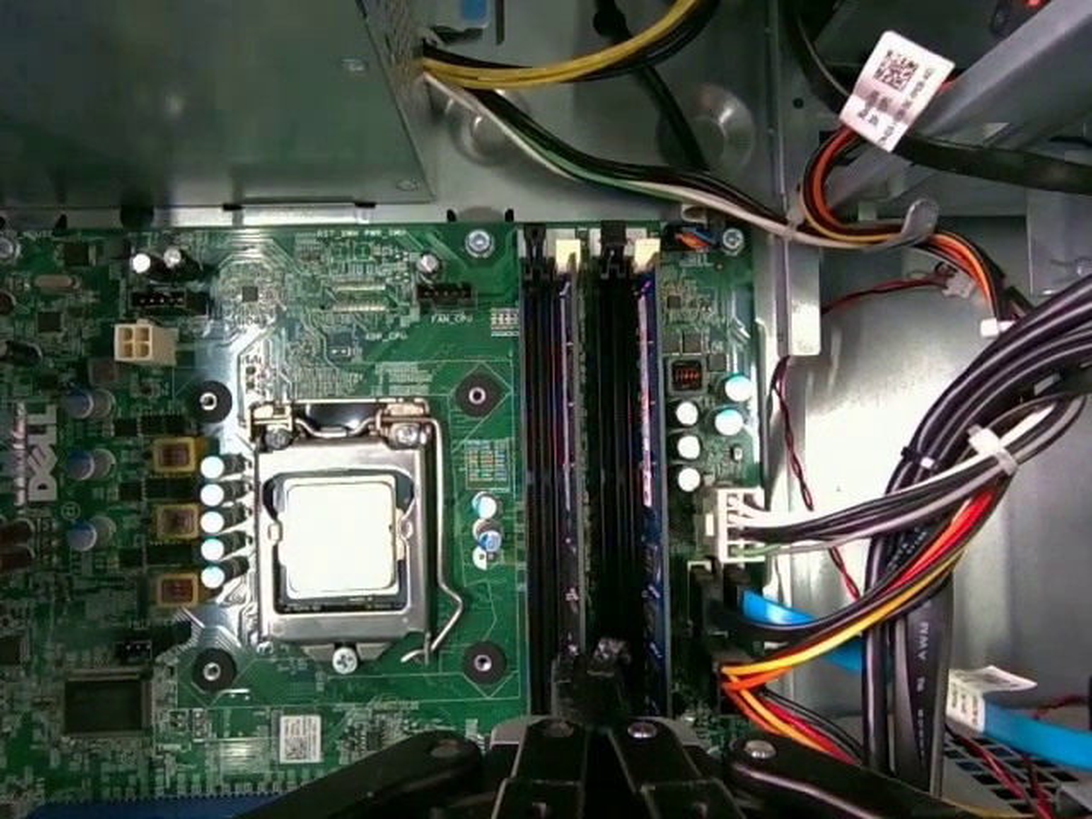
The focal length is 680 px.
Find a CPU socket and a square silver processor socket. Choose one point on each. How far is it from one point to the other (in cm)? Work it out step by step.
CPU socket: pixel (347, 504), depth ≈ 18.4 cm
Square silver processor socket: pixel (338, 550), depth ≈ 18.3 cm
Gap across the image ≈ 1.3 cm
Depth gap = 18.4 - 18.3 = 0.1 cm
Distance = √(gap across the image² + depth gap²) = √(1.3² + 0.1²) = 1.3 cm
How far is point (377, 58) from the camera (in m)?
0.123
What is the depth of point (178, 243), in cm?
18.9
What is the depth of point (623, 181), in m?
0.190
